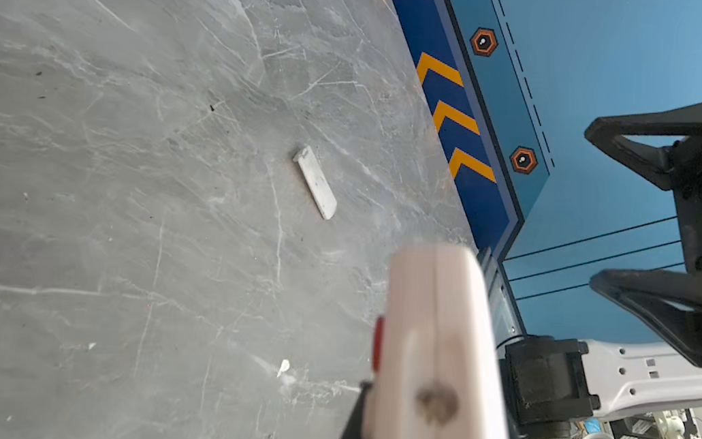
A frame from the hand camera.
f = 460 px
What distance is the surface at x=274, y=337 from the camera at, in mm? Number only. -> 338
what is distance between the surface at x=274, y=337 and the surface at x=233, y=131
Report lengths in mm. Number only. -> 137
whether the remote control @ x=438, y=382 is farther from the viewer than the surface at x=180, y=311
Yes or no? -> No
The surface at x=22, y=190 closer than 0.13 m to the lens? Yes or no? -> No
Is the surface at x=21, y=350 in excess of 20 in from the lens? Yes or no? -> No
